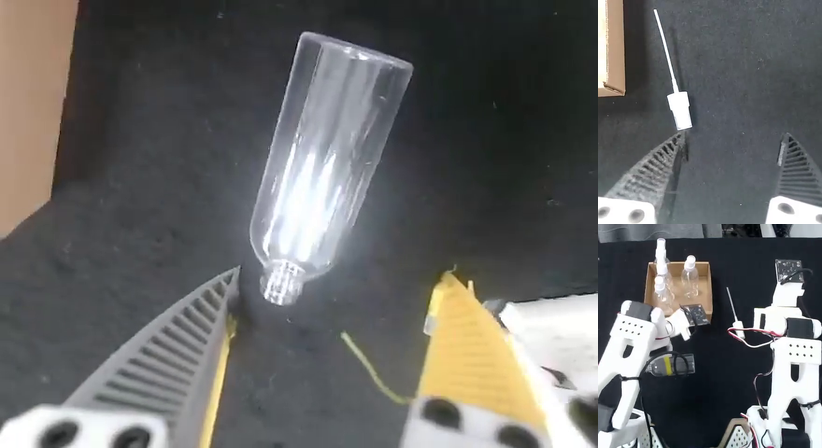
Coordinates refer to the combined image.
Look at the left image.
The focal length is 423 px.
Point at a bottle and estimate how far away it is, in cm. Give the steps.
Pixel: (326, 159)
Endpoints: (276, 303), (358, 46)
Apparent size = sqrt((358 - 276)^2 + (303 - 46)^2) = 270 px
Physical size ≈ 11.6 cm
Depth = focal length * physical size / apparent size = 423 * 11.6 / 270 = 18.2 cm
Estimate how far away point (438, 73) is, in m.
0.18
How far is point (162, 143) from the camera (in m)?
0.20
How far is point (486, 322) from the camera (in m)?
0.10
